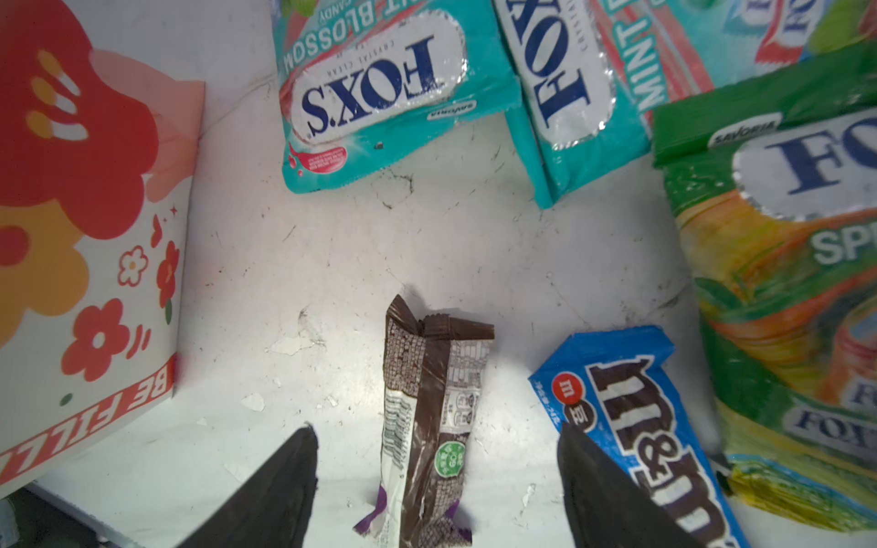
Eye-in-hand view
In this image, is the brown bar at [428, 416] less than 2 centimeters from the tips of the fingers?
No
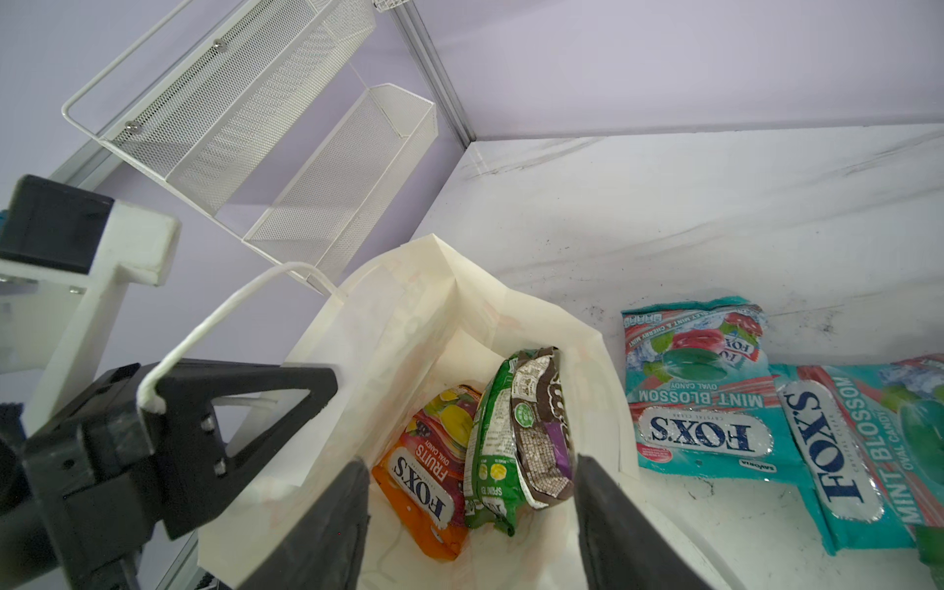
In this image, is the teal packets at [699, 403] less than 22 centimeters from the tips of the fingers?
No
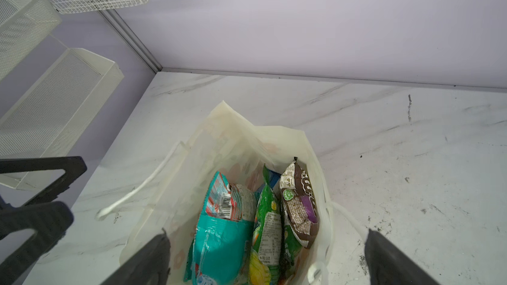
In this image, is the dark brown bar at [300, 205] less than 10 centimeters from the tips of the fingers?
No
